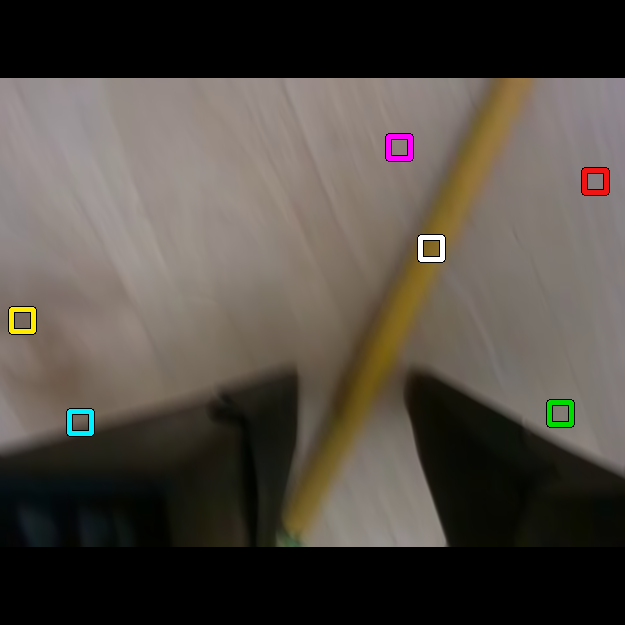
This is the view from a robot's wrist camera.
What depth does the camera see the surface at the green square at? Estimated at 4 inches.
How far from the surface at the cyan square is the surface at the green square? Looks like 5 inches.
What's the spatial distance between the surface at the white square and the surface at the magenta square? Looks like 1 inch.
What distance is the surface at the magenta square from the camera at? The camera is 4 inches from the surface at the magenta square.
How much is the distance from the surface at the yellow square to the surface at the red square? Somewhere around 5 inches.
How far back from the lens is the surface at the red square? Depth: 4 inches.
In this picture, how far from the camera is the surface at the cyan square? Estimated at 4 inches.
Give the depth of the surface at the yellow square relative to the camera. Around 4 inches.
